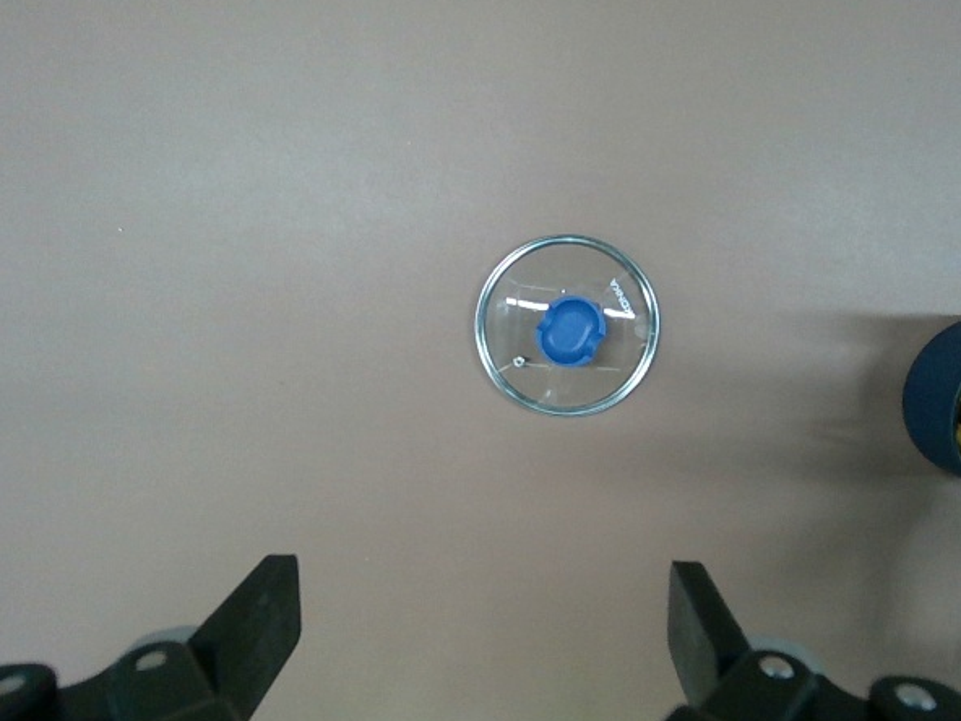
Relative to where the gripper currently aims, the lid at column 568, row 319 lies 48 mm right and 63 mm up.
Looking down the gripper's axis, the fingertips are behind the lid at column 568, row 319 by 387 mm.
